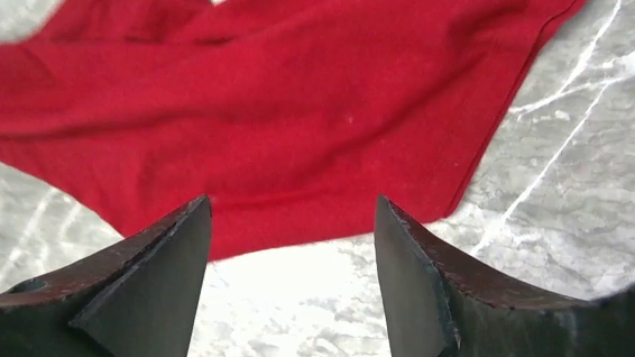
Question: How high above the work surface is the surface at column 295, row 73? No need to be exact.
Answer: 3 cm

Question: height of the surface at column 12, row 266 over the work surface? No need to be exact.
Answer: 0 cm

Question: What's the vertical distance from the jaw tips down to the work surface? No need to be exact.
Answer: 17 cm

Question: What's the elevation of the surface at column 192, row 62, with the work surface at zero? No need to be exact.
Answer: 3 cm

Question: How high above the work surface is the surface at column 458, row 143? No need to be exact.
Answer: 0 cm

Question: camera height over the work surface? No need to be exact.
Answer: 31 cm

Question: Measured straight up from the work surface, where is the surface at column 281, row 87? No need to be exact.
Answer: 3 cm

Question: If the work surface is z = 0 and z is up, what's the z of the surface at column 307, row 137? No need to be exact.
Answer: 2 cm

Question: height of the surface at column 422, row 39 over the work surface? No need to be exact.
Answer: 2 cm

